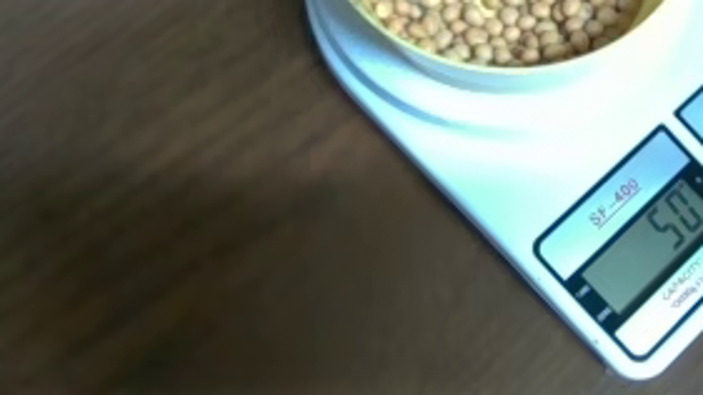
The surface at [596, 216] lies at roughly 27.2 centimetres from the camera.
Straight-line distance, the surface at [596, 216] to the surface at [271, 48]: 14.5 centimetres.
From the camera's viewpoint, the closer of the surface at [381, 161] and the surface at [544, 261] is the surface at [544, 261].
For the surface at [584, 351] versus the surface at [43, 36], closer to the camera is the surface at [584, 351].
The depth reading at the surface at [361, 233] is 30.4 centimetres.
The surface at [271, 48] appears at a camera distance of 33.3 centimetres.
